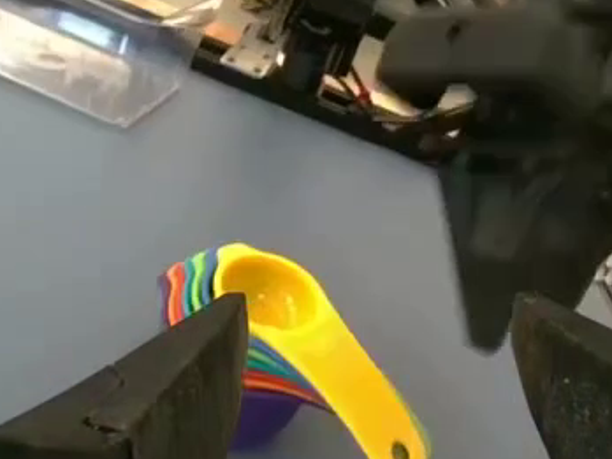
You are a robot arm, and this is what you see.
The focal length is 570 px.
Does the TCP fall short of the yellow cup located at (276, 292) after 100 mm along its heading?
a: Yes b: No
Answer: a
Does the extended centerline of the gripper come within 50 mm of the yellow cup located at (276, 292)?
a: Yes b: No
Answer: b
